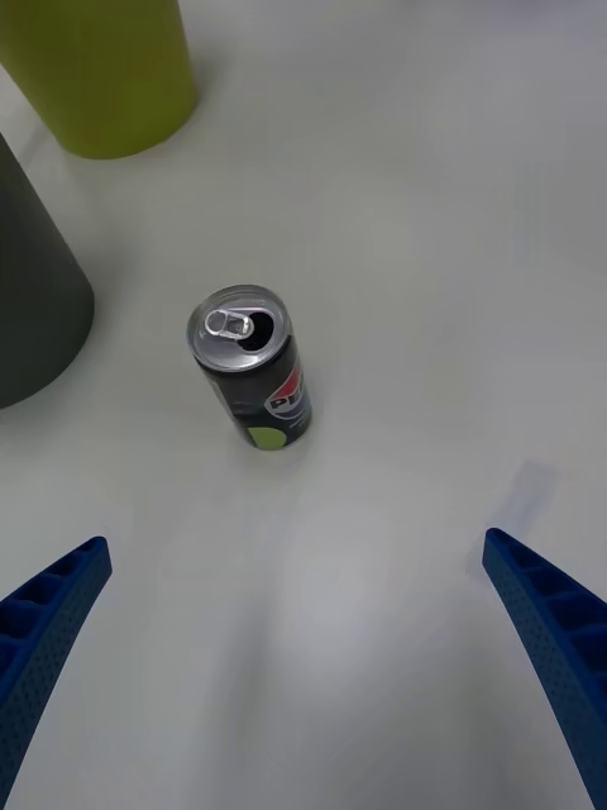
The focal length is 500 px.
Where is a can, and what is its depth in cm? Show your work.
Position in the image: (249, 349)
Edge pixels: (214, 387), (295, 347)
Apparent size = √((295 - 214)² + (387 - 347)²) = 90 px
True size ≈ 4.7 cm
Distance from the camera = focal length × true size / apparent size = 500 × 4.7 / 90 = 26.1 cm
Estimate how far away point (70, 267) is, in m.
0.369
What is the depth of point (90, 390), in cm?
36.7
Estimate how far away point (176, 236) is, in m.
0.427
